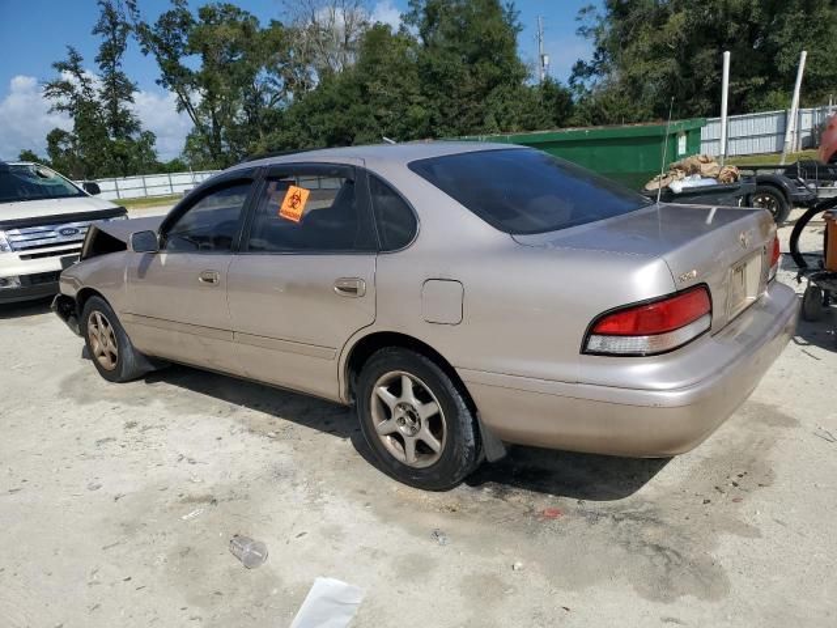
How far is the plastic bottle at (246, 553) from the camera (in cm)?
310.2
